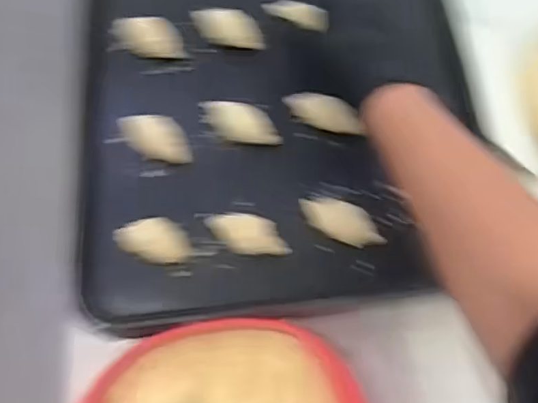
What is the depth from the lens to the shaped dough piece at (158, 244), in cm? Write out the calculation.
Edge pixels: (115, 241), (189, 241)
Actual size across the view ≈ 6.7 cm
Size in pixels = 189 - 115 = 74 px
Focal length ≈ 550 px
Distance from the camera = focal length * actual size / size in pixels = 550 * 6.7 / 74 = 49.8 cm
